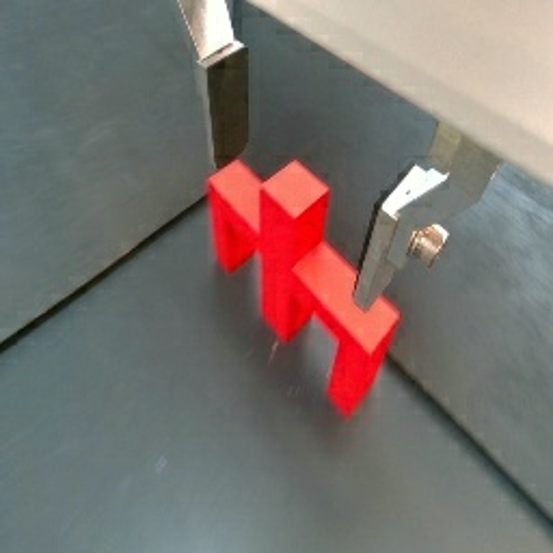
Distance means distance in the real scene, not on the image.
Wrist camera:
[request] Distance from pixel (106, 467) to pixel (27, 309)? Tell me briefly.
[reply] Straight-line distance, pixel (27, 309) to pixel (106, 467): 12.1 cm.
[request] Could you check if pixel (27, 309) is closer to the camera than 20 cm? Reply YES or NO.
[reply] NO
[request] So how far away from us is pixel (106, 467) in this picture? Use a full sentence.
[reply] In camera coordinates, pixel (106, 467) has a depth of 22.2 cm.
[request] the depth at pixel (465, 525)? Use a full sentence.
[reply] The distance between the lens and pixel (465, 525) is 20.9 cm.
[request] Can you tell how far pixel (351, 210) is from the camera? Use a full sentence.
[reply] Seen from the camera, pixel (351, 210) lies at a depth of 28.0 cm.
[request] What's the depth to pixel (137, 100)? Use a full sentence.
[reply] Along the camera's viewing axis, pixel (137, 100) is 30.7 cm out.
